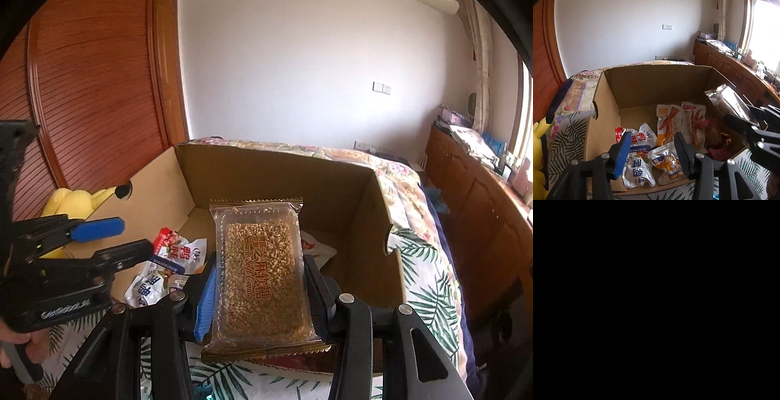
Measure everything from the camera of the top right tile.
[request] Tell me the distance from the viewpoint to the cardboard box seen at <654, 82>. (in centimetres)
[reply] 27.9 centimetres
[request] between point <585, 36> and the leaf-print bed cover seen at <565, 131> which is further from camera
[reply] point <585, 36>
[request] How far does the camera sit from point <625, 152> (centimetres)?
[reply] 9.1 centimetres
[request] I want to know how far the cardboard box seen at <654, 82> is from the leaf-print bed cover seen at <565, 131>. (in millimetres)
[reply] 290 millimetres
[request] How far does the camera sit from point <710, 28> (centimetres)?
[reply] 168.1 centimetres
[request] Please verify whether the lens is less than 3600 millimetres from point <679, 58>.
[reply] yes
